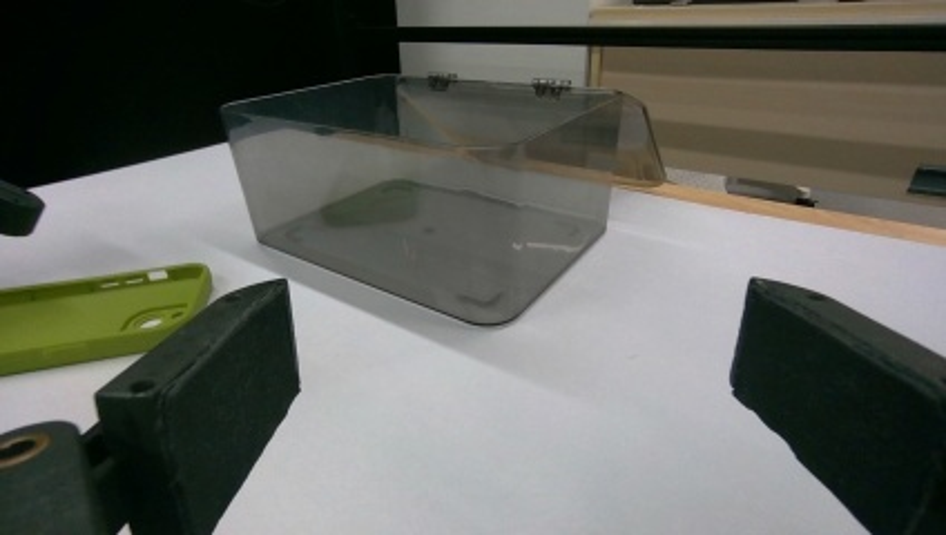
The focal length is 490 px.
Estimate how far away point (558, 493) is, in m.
0.17
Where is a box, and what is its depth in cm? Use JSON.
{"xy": [425, 183], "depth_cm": 23.5}
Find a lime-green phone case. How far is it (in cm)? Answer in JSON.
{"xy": [92, 317], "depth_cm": 27.5}
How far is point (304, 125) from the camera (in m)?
0.27
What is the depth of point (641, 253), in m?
0.33
